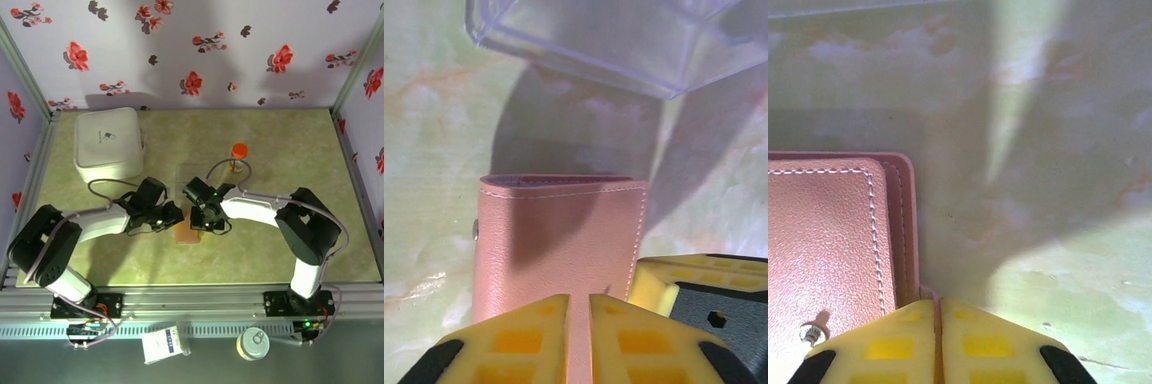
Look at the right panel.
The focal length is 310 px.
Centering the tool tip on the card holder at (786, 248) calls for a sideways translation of 0.04 metres to the left.
